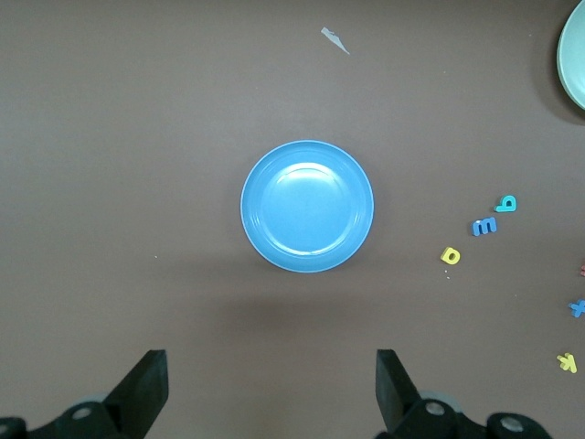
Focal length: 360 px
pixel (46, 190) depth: 541 millimetres
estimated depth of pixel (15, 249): 550 millimetres
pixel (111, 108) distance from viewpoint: 529 millimetres
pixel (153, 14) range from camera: 515 millimetres
